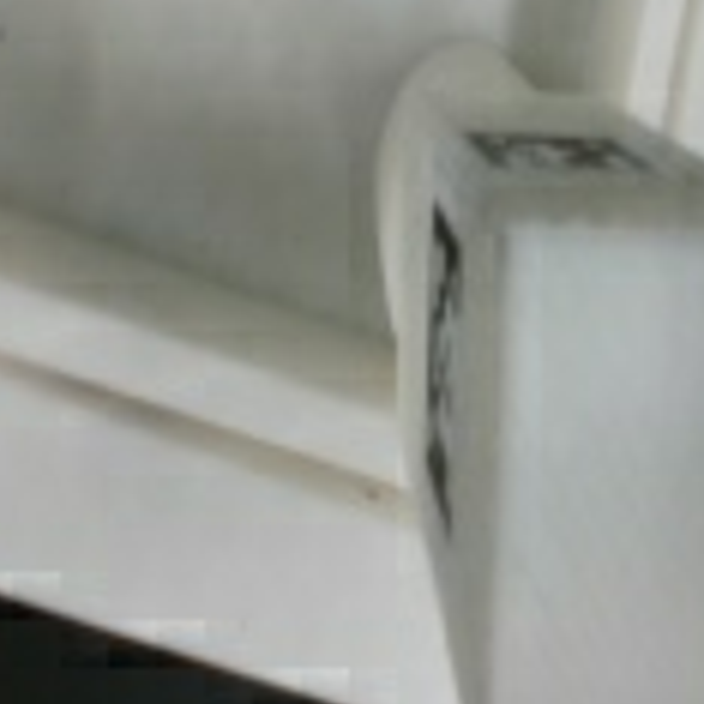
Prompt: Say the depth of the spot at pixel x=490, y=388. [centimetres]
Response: 8.6

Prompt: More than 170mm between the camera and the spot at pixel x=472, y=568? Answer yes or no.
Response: no

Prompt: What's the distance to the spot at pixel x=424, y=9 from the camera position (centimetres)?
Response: 17.7

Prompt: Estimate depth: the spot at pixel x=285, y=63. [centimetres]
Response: 17.7

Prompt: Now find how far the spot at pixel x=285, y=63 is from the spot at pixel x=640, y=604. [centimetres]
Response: 10.7

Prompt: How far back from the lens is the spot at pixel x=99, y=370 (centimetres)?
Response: 15.8

